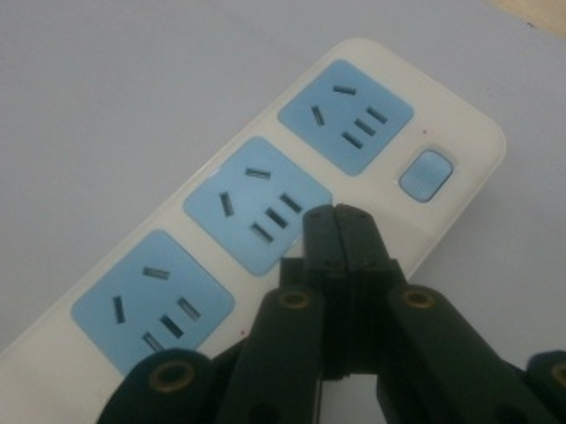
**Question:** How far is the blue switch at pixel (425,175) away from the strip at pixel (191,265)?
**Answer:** Close to 7.6 centimetres.

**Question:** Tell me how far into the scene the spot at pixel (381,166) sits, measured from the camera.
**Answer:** 12.0 centimetres.

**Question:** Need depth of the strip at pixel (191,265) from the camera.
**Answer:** 11.1 centimetres from the camera.

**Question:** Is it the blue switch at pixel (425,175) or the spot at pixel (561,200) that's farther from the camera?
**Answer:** It's the spot at pixel (561,200).

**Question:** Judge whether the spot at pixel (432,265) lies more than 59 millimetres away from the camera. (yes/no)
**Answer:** yes

